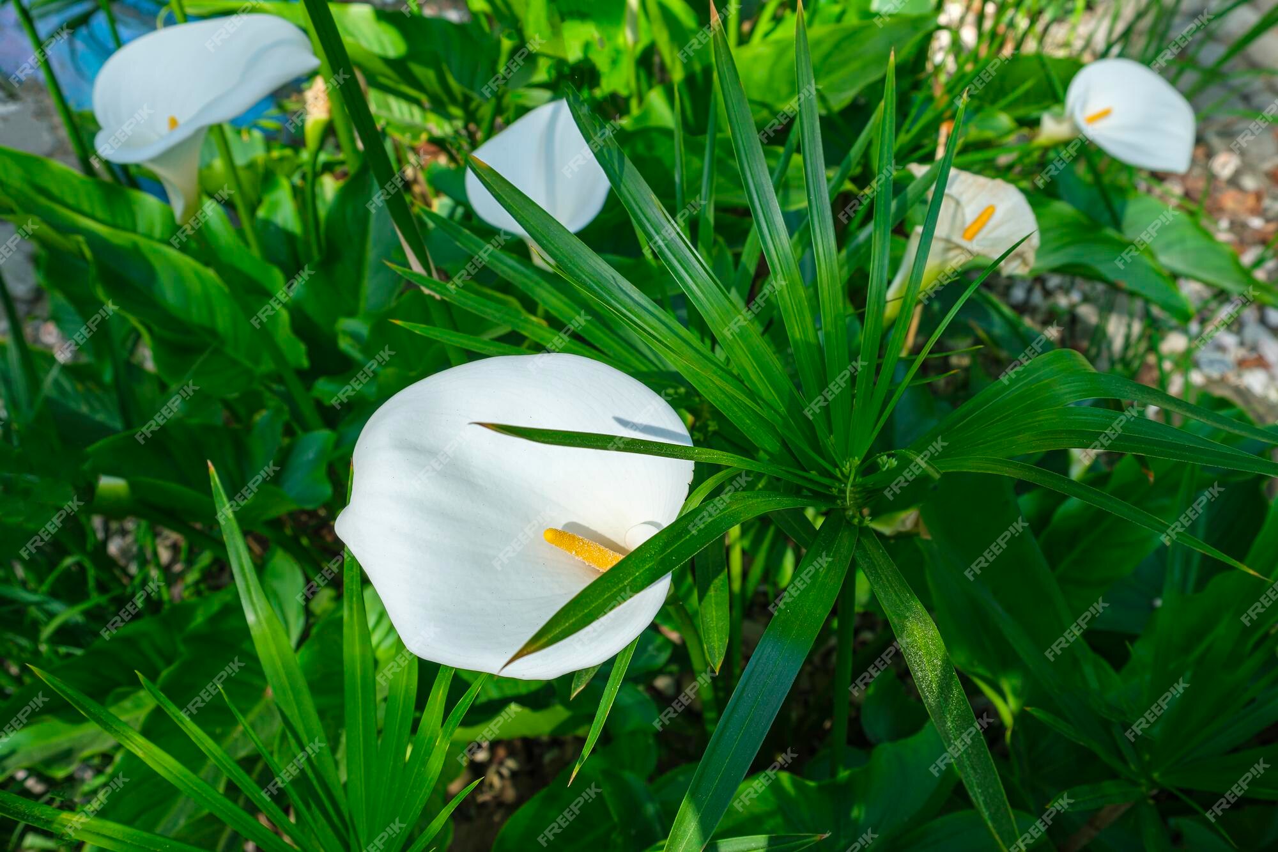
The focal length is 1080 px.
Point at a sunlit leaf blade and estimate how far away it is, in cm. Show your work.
Position in the image: (875, 261)
Endpoints: (860, 449), (894, 62)
Size in pixels = √((894 − 860)² + (449 − 62)²) = 388 px
True size ≈ 13.1 cm
Distance = focal length × true size / size in pixels = 1080 × 13.1 / 388 = 36.5 cm
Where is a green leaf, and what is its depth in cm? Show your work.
Position in the image: (650, 449)
Endpoints: (477, 424), (832, 482)
Size in pixels = √((832 − 477)² + (482 − 424)²) = 360 px
True size ≈ 10.0 cm
Distance = focal length × true size / size in pixels = 1080 × 10.0 / 360 = 30.0 cm
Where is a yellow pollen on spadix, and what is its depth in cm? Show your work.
Position in the image: (583, 549)
Endpoints: (543, 532), (616, 563)
Size in pixels = √((616 − 543)² + (563 − 532)²) = 79 px
True size ≈ 2.5 cm
Distance = focal length × true size / size in pixels = 1080 × 2.5 / 79 = 34.2 cm
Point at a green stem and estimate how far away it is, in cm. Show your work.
Position in the image: (843, 673)
Endpoints: (836, 775), (851, 571)
Size in pixels = √((851 − 836)² + (775 − 571)²) = 205 px
True size ≈ 7.8 cm
Distance = focal length × true size / size in pixels = 1080 × 7.8 / 205 = 41.1 cm
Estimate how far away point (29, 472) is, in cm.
53.1
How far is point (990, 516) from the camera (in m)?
0.48
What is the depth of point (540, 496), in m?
0.34
